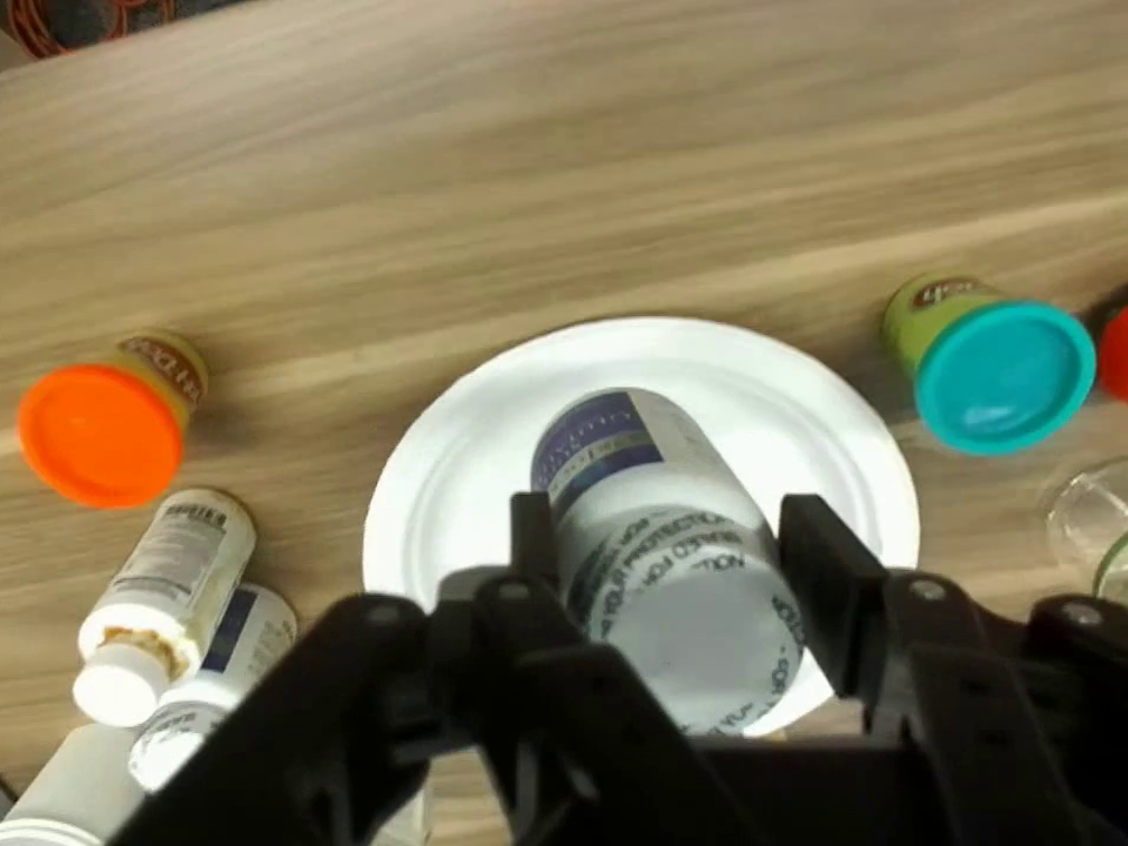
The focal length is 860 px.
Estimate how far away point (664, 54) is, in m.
0.271
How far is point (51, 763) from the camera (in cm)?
40.2
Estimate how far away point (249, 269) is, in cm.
30.8
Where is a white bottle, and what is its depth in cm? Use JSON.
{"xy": [150, 624], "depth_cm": 28.9}
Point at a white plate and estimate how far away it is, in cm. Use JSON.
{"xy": [798, 432], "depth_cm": 32.5}
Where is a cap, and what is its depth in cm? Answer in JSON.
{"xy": [1007, 362], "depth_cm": 26.5}
